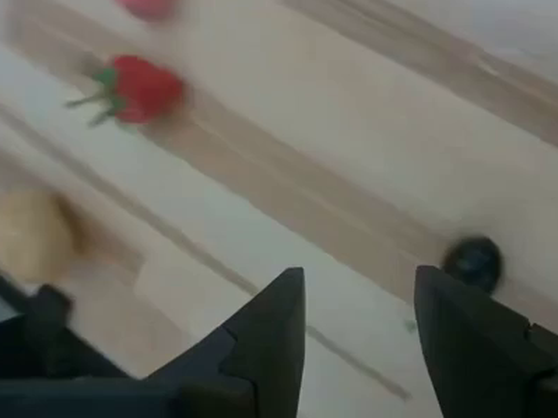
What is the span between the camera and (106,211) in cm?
26.8

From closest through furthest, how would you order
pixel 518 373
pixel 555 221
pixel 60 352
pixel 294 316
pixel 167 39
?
pixel 518 373
pixel 294 316
pixel 555 221
pixel 167 39
pixel 60 352

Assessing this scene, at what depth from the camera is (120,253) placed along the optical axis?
0.270m

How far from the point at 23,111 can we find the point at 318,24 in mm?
188

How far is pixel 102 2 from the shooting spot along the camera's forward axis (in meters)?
0.240

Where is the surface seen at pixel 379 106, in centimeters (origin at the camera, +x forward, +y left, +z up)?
(19.1, -4.3, 4.4)

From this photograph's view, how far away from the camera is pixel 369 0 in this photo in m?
0.184

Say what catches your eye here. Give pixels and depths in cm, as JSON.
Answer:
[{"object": "strawberry", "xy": [137, 88], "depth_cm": 21.3}, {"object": "small dark berry", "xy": [474, 259], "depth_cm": 17.0}]

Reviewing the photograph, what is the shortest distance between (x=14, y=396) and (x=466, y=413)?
0.069 m

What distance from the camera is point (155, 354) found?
0.275 metres

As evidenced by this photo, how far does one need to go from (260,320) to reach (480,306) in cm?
3.9

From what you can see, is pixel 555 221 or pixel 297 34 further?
pixel 297 34

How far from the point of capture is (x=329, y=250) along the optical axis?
0.214m

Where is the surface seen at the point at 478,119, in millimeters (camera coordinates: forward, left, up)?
(175, -80, 36)

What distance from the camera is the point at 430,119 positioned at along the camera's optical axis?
18.3 cm

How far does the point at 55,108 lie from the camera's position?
0.881ft

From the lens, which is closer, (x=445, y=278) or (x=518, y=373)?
(x=518, y=373)

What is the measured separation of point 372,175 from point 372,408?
0.116m
